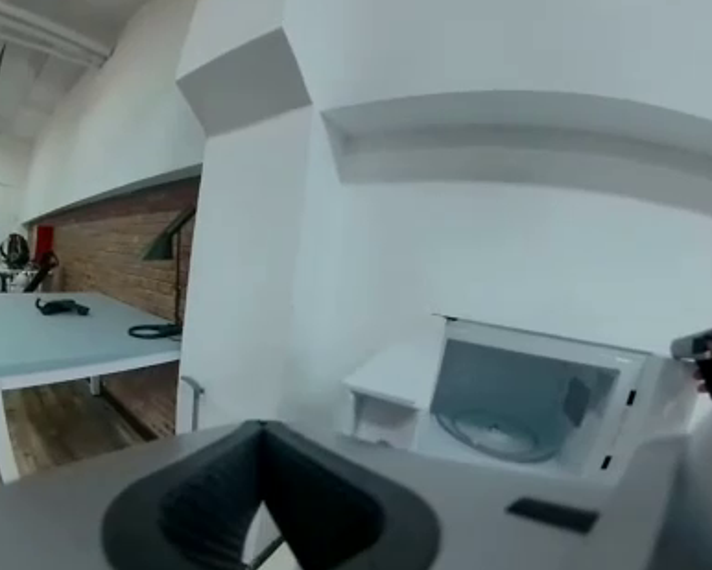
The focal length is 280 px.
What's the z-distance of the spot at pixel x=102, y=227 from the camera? Depth: 133.4 cm.
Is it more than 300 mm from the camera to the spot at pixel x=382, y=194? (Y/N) Y
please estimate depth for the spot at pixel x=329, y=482 6.9 cm or so.
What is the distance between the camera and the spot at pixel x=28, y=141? Close to 206.4 cm.
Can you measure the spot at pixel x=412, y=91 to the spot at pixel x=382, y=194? About 27.4 cm apart.
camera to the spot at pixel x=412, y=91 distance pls I'd estimate 58.2 cm.
